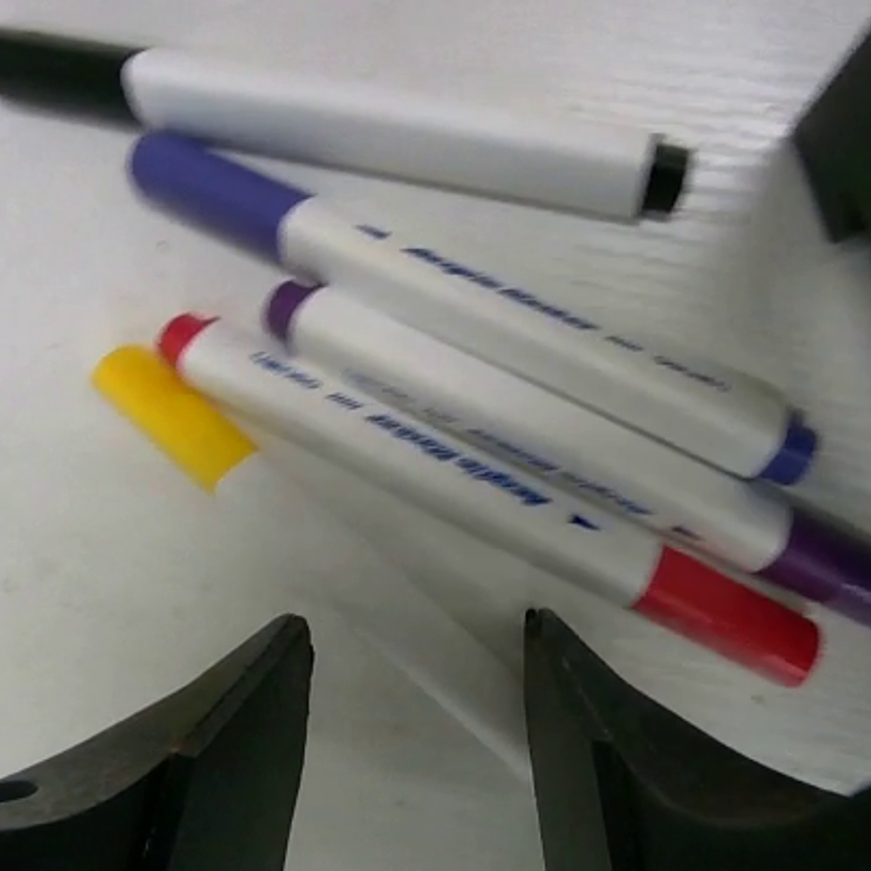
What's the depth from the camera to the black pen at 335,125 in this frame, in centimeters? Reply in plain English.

From the viewpoint of this photo, the black pen at 335,125 is 13.6 cm away.

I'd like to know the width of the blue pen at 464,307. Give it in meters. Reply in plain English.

For the blue pen at 464,307, the width is 0.013 m.

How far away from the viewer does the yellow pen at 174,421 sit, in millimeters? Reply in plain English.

The yellow pen at 174,421 sits 151 mm from the camera.

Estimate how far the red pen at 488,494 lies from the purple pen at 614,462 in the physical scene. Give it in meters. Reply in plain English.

The vector from the purple pen at 614,462 to the red pen at 488,494 has a length of 0.021 m.

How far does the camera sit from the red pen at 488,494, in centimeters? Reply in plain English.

Seen from the camera, the red pen at 488,494 lies at a depth of 14.1 cm.

